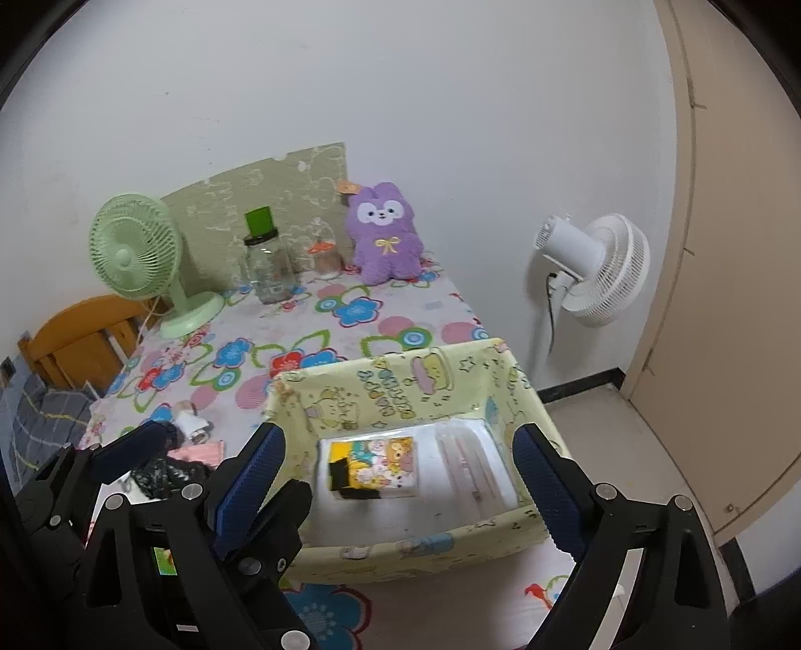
1. More than 20 centimeters wide: is that true of the purple plush bunny?
no
2. Estimate the true distance between the purple plush bunny near [379, 224] and the white floor fan near [605, 260].
around 49.2 centimeters
